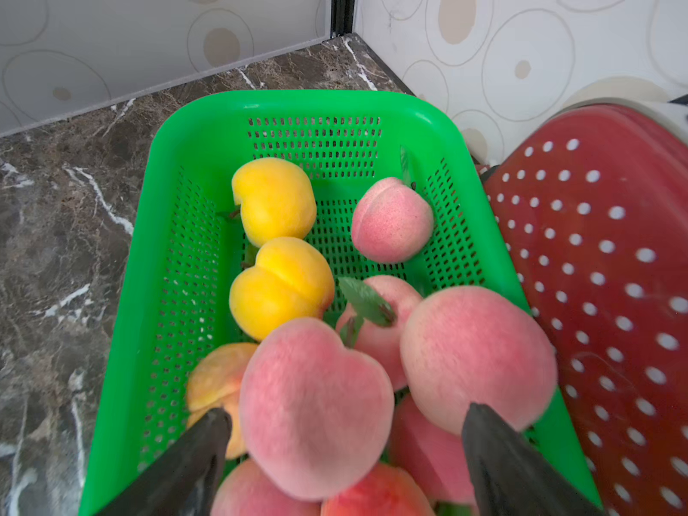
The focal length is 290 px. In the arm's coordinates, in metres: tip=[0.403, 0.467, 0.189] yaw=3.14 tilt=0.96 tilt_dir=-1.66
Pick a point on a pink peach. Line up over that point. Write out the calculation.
Pink peach: pixel (317, 402)
Going straight down, the gripper lands at: (340, 420)
Error right in the image ≈ -0.011 m
Error up in the image ≈ 0.007 m
Image right, in the arm's axes = (cos(yaw), sin(yaw)) = (cos(3.14), sin(3.14)) = (-1.000, 0.002)
Image up, in the arm's axes = (-sin(yaw), cos(yaw)) = (-0.002, -1.000)
Move = error right × image right + error up × image up = -0.011 × (-1.000, 0.002) + 0.007 × (-0.002, -1.000) = (0.011, -0.007) m
New position = tip + move = (0.403, 0.467) + (0.011, -0.007) = (0.414, 0.460) m
Length of the move = √(0.011² + (-0.007)²) = 0.013 m
Lined up to begin with (within 0.02 m)? 0.013 < 0.02, so yes
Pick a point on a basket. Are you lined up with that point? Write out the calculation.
Basket: pixel (294, 100)
Going straight down, the gripper lands at: (340, 420)
Error right in the image ≈ -0.044 m
Error up in the image ≈ 0.245 m
Image right, in the arm's axes = (cos(yaw), sin(yaw)) = (cos(3.14), sin(3.14)) = (-1.000, 0.002)
Image up, in the arm's axes = (-sin(yaw), cos(yaw)) = (-0.002, -1.000)
Move = error right × image right + error up × image up = -0.044 × (-1.000, 0.002) + 0.245 × (-0.002, -1.000) = (0.044, -0.245) m
New position = tip + move = (0.403, 0.467) + (0.044, -0.245) = (0.447, 0.222) m
Length of the move = √(0.044² + (-0.245)²) = 0.249 m
Lined up (within 0.02 m)? 0.249 ≥ 0.02, so no
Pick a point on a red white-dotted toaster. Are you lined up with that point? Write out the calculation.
Red white-dotted toaster: pixel (630, 290)
Going straight down, the gripper lands at: (340, 420)
Error right in the image ≈ 0.144 m
Error up in the image ≈ 0.055 m
Image right, in the arm's axes = (cos(yaw), sin(yaw)) = (cos(3.14), sin(3.14)) = (-1.000, 0.002)
Image up, in the arm's axes = (-sin(yaw), cos(yaw)) = (-0.002, -1.000)
Move = error right × image right + error up × image up = 0.144 × (-1.000, 0.002) + 0.055 × (-0.002, -1.000) = (-0.144, -0.055) m
New position = tip + move = (0.403, 0.467) + (-0.144, -0.055) = (0.259, 0.412) m
Length of the move = √((-0.144)² + (-0.055)²) = 0.154 m
Lined up (within 0.02 m)? 0.154 ≥ 0.02, so no
